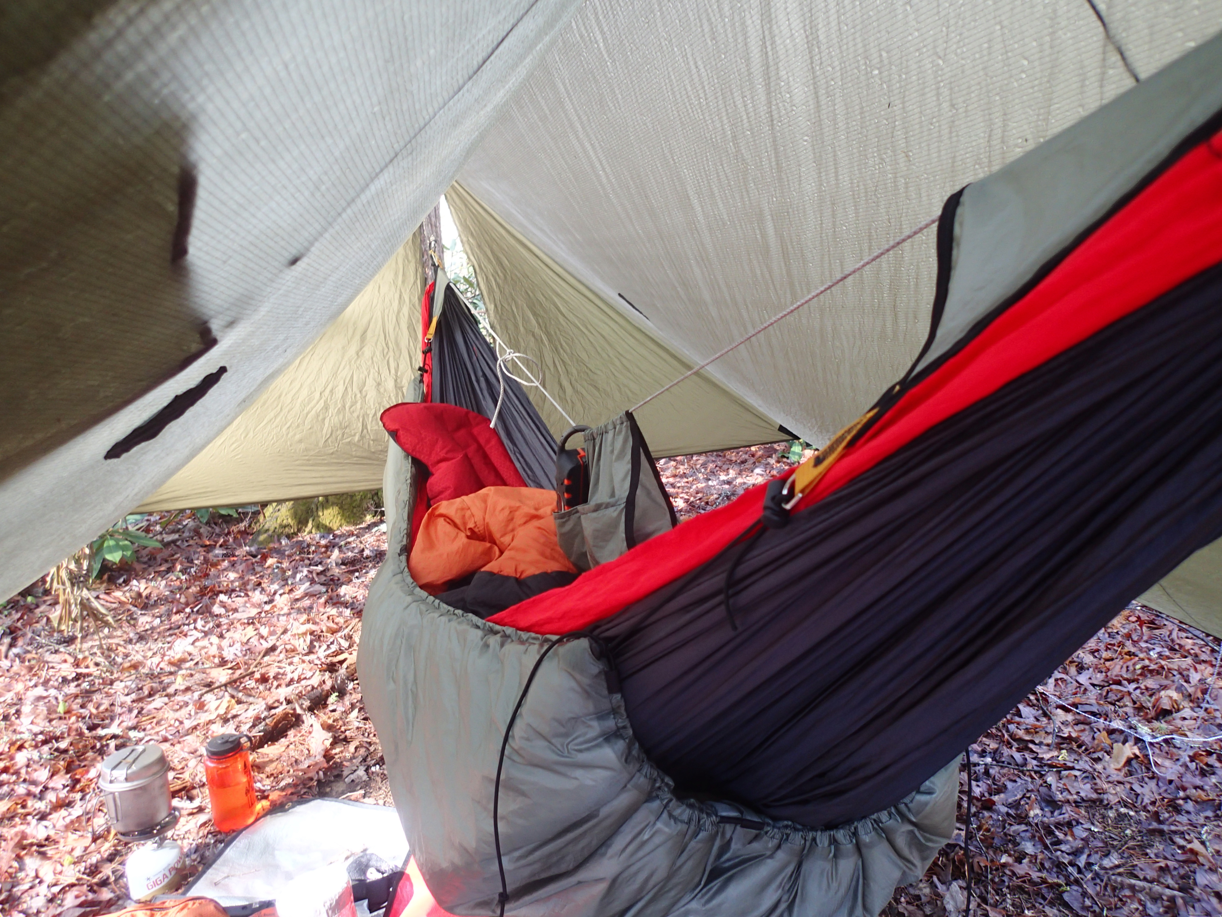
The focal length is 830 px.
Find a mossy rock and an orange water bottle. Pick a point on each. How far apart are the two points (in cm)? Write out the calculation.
Mossy rock: pixel (315, 515), depth ≈ 373.6 cm
Orange water bottle: pixel (230, 781), depth ≈ 194.0 cm
Gap in the image plane ≈ 66.3 cm
Depth gap = 373.6 − 194.0 = 179.6 cm
Distance = √(gap in the image plane² + depth gap²) = √(66.3² + 179.6²) = 191.4 cm
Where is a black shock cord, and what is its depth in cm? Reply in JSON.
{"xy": [733, 568], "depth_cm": 109.9}
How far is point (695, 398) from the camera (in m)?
3.25
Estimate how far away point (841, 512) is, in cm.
102.7
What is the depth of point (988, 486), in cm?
96.1
